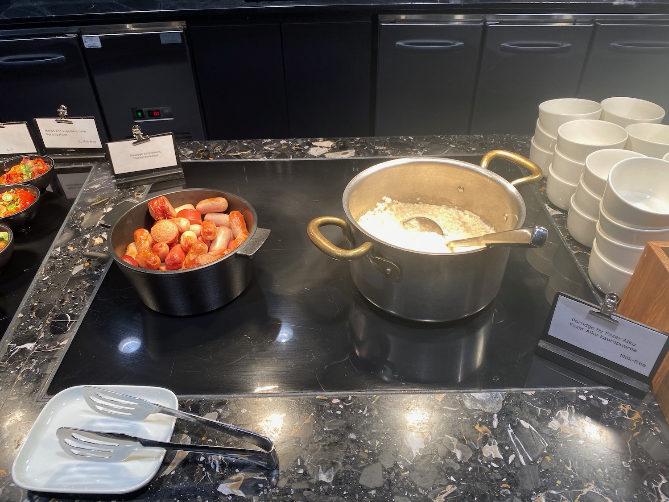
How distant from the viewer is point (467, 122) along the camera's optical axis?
2574mm

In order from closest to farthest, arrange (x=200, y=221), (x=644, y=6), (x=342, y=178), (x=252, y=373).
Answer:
(x=252, y=373)
(x=200, y=221)
(x=342, y=178)
(x=644, y=6)

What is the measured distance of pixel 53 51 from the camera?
229 cm

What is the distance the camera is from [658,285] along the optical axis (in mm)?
718

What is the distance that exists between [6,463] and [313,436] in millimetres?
445

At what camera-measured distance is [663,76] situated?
7.92ft

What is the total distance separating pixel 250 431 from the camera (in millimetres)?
674

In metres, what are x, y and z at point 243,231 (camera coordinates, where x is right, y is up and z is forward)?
(-0.19, 0.04, 0.97)

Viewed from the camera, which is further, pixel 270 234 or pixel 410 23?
pixel 410 23

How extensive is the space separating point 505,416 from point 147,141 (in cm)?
108

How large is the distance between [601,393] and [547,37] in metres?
2.08

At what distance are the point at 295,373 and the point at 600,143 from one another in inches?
38.0

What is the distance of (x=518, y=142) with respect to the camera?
58.4 inches

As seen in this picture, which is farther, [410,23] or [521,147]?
[410,23]

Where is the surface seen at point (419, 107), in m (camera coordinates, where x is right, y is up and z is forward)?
(0.46, 0.77, 2.52)

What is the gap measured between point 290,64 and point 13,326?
75.1 inches

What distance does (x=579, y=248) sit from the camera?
105 centimetres

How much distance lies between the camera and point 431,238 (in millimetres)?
971

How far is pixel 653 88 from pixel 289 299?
8.18 ft

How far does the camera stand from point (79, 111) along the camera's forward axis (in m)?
2.47

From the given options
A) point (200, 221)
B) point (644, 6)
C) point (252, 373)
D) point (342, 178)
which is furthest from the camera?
point (644, 6)

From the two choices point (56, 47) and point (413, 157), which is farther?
point (56, 47)

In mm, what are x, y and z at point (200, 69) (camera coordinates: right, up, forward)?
(-689, 931, 2408)
